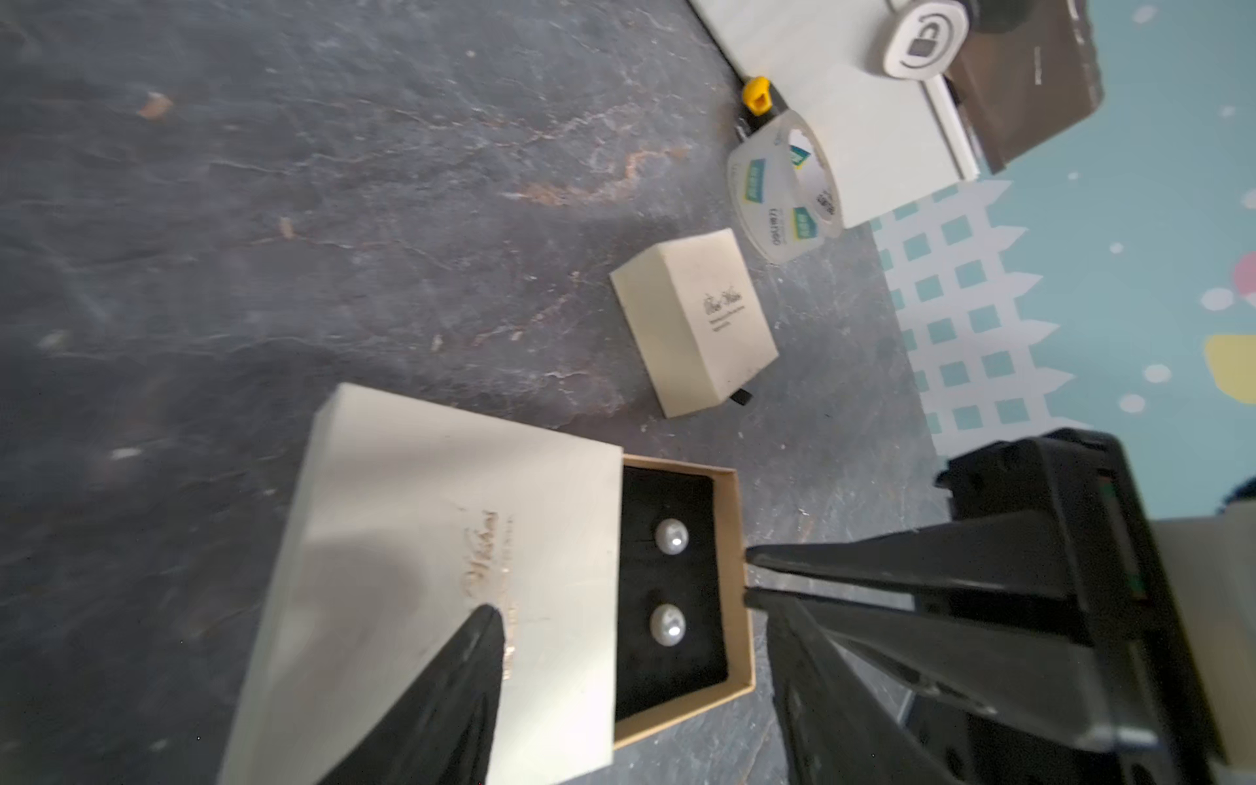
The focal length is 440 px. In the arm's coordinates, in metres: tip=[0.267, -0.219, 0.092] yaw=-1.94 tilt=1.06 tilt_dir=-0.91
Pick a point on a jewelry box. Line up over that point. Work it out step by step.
Jewelry box: at (407, 518)
Where the gripper would land: (527, 614)
Error right in the image ~ -0.037 m
Error up in the image ~ 0.023 m
Image right, in the arm's axes = (cos(yaw), sin(yaw)) = (cos(-1.94), sin(-1.94)) = (-0.361, -0.933)
Image up, in the arm's axes = (-sin(yaw), cos(yaw)) = (0.933, -0.361)
Move = error right * image right + error up * image up = -0.037 * (-0.361, -0.933) + 0.023 * (0.933, -0.361) = (0.035, 0.026) m
Goal = tip + move = (0.267, -0.219) + (0.035, 0.026) = (0.302, -0.193) m
Length of the move = sqrt(0.035**2 + 0.026**2) = 0.044 m
Lined up already (within 0.02 m)? 0.044 >= 0.02, so no
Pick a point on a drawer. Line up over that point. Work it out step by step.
Drawer: at (685, 708)
Where the gripper would land: (527, 614)
Error right in the image ~ 0.072 m
Error up in the image ~ -0.034 m
Image right, in the arm's axes = (cos(yaw), sin(yaw)) = (cos(-1.94), sin(-1.94)) = (-0.361, -0.933)
Image up, in the arm's axes = (-sin(yaw), cos(yaw)) = (0.933, -0.361)
Move = error right * image right + error up * image up = 0.072 * (-0.361, -0.933) + (-0.034) * (0.933, -0.361) = (-0.058, -0.055) m
Goal = tip + move = (0.267, -0.219) + (-0.058, -0.055) = (0.209, -0.274) m
Length of the move = sqrt((-0.058)**2 + (-0.055)**2) = 0.080 m
Lined up already (within 0.02 m)? 0.080 >= 0.02, so no
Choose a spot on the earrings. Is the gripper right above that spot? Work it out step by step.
Earrings: at (672, 538)
Where the gripper would land: (527, 614)
Error right in the image ~ 0.069 m
Error up in the image ~ 0.022 m
Image right, in the arm's axes = (cos(yaw), sin(yaw)) = (cos(-1.94), sin(-1.94)) = (-0.361, -0.933)
Image up, in the arm's axes = (-sin(yaw), cos(yaw)) = (0.933, -0.361)
Move = error right * image right + error up * image up = 0.069 * (-0.361, -0.933) + 0.022 * (0.933, -0.361) = (-0.004, -0.072) m
Goal = tip + move = (0.267, -0.219) + (-0.004, -0.072) = (0.263, -0.291) m
Length of the move = sqrt((-0.004)**2 + (-0.072)**2) = 0.072 m
Lined up (within 0.02 m)? 0.072 >= 0.02, so no
